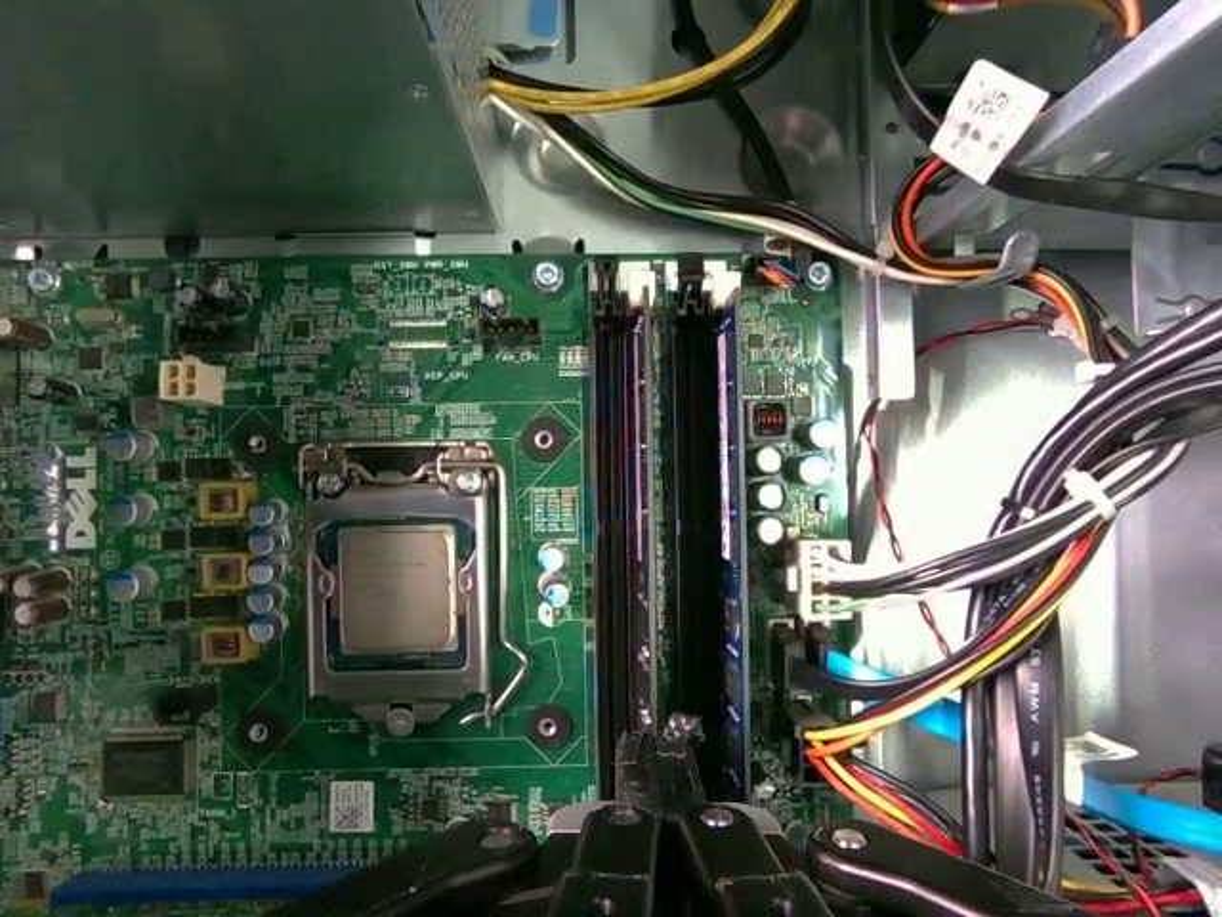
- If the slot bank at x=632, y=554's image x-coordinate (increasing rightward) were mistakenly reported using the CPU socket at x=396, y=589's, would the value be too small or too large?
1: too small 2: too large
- 1
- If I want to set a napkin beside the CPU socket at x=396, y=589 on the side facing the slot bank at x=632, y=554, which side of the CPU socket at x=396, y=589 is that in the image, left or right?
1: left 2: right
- 2
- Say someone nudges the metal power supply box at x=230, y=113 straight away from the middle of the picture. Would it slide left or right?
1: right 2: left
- 2
